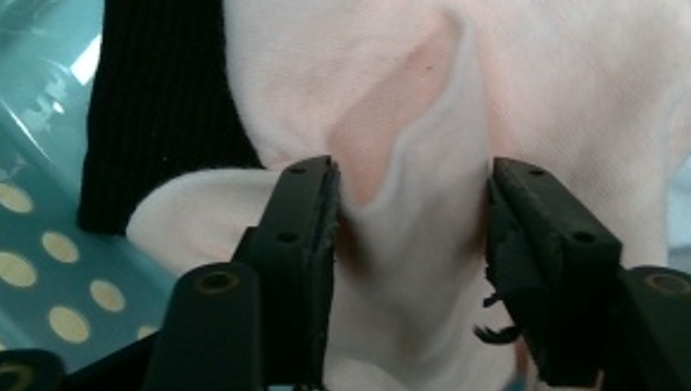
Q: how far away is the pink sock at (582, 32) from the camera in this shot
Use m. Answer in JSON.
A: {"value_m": 0.102}
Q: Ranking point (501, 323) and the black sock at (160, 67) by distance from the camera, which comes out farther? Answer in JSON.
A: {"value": "black sock at (160, 67)"}
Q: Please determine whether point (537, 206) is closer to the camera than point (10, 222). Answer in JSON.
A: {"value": true}
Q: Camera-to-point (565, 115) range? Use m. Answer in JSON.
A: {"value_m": 0.104}
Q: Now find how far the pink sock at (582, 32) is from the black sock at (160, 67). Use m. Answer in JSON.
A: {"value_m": 0.097}
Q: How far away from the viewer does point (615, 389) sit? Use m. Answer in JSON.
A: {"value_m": 0.068}
